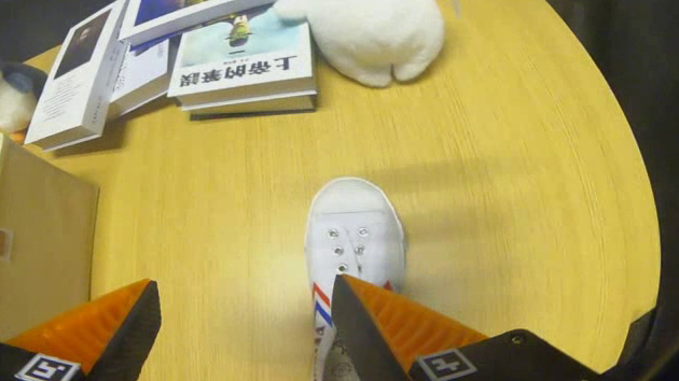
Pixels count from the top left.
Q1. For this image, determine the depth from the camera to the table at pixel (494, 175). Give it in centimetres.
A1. 33

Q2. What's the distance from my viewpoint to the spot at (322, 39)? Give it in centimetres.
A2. 34

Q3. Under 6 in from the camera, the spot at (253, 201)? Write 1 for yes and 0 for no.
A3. 0

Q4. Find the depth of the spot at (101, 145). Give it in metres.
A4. 0.42

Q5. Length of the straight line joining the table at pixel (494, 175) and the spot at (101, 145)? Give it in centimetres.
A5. 51

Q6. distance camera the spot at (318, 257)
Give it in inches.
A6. 12

